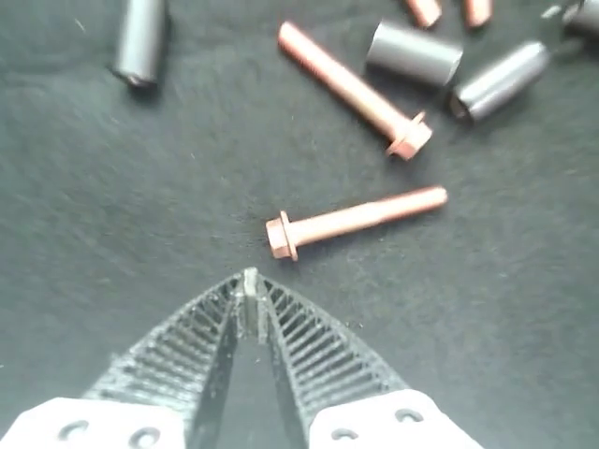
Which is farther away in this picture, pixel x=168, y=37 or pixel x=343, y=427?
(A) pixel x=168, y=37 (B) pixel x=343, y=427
A
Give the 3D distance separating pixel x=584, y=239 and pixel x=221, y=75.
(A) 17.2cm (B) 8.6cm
A
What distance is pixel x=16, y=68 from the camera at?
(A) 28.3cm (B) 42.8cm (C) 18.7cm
C
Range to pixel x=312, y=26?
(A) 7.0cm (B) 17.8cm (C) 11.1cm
B
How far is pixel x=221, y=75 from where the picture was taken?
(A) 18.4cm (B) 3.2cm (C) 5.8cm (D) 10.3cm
A
